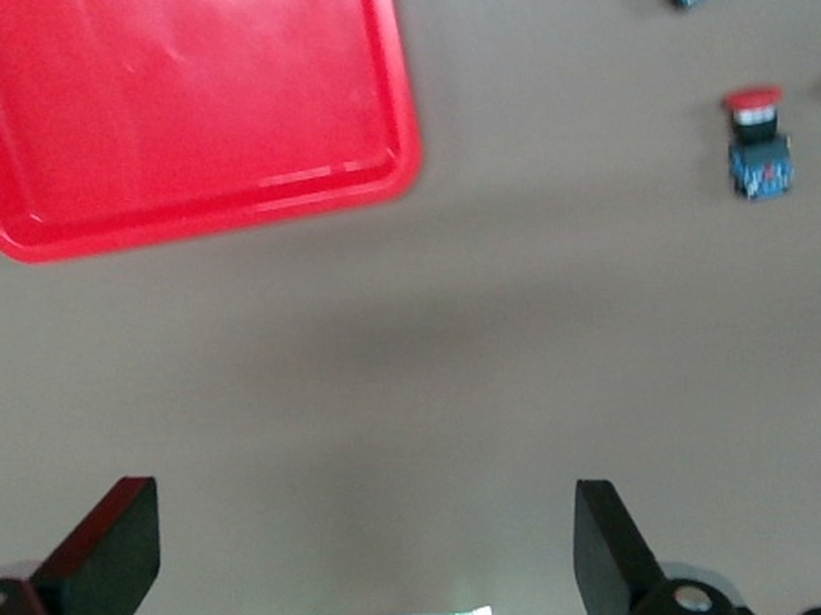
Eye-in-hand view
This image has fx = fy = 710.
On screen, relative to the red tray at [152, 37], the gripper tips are lower.
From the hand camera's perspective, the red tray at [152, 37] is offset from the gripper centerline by 0.171 meters up.
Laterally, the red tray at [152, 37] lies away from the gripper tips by 0.182 meters to the left.
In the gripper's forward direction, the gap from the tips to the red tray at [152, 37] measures 0.367 meters.
